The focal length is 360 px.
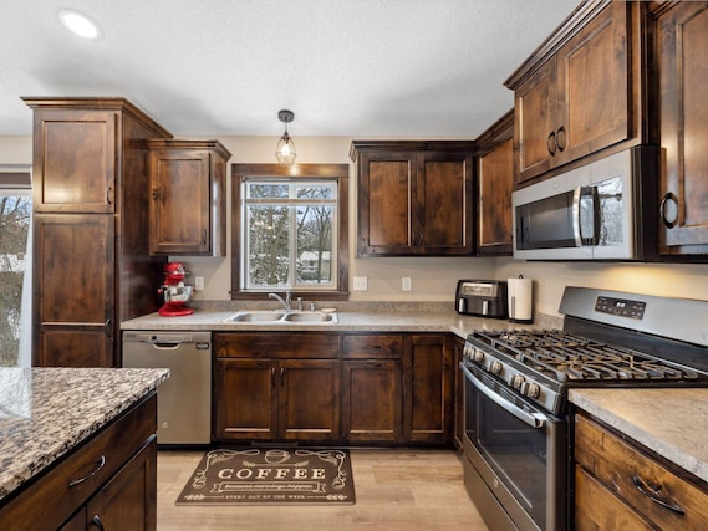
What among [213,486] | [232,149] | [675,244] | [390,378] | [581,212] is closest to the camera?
[675,244]

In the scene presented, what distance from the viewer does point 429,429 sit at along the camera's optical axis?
256 cm

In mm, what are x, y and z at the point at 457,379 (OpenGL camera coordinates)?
(700, -783, -2507)

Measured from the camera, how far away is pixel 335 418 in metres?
2.52

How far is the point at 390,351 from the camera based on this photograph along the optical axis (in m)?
2.54

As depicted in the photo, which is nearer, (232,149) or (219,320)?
(219,320)

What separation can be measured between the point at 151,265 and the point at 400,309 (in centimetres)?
210

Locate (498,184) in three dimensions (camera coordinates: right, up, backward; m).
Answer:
(1.00, 0.57, -2.58)

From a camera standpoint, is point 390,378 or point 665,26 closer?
point 665,26

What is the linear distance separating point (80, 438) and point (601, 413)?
145 centimetres

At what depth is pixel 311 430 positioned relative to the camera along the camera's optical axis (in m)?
2.51

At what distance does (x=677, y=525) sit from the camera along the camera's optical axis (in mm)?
907

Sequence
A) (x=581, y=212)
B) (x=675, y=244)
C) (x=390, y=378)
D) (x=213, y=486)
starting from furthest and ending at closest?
(x=390, y=378) > (x=213, y=486) > (x=581, y=212) > (x=675, y=244)

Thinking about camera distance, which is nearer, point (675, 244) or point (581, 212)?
point (675, 244)

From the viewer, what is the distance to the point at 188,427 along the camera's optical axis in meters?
2.45

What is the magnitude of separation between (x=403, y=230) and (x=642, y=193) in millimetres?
1681

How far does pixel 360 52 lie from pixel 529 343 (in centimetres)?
178

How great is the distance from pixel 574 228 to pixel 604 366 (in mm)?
555

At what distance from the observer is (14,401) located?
3.34ft

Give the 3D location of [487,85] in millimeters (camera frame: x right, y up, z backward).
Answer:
(867, 1183, -2414)

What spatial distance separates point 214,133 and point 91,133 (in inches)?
37.7

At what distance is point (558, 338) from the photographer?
1.92m

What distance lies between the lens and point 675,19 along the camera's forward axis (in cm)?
123
